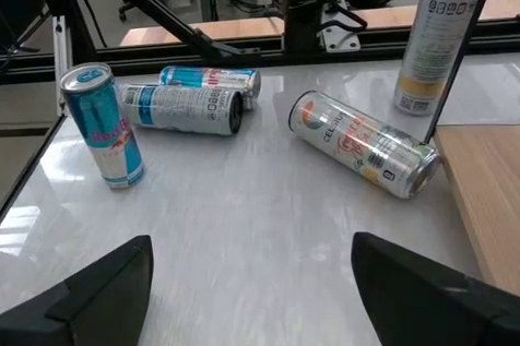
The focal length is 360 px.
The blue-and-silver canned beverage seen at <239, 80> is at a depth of 17.7 inches.
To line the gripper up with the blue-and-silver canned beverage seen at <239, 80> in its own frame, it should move 0.6 inches to the right and 1.3 inches up.
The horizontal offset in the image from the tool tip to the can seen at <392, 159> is 6.1 inches to the right.
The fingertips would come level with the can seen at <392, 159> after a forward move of 9.0 inches.
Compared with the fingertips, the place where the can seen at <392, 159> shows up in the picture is higher.
